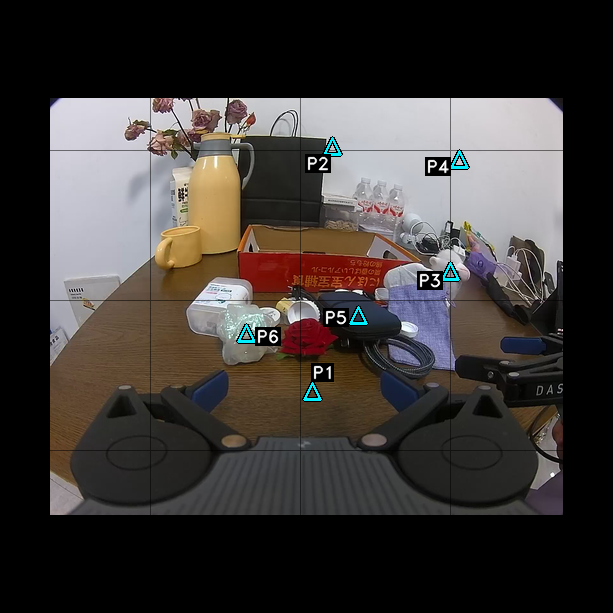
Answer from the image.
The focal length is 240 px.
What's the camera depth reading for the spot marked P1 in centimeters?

22.8 centimeters

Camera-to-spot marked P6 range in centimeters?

22.6 centimeters

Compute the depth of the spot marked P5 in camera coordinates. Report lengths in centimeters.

26.8 centimeters

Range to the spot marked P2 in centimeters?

66.3 centimeters

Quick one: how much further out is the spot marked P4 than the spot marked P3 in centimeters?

37.9 centimeters

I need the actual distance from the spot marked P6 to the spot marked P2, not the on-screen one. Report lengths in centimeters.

73.9 centimeters

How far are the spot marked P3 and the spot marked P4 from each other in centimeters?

80.6 centimeters

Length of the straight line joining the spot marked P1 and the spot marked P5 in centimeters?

9.9 centimeters

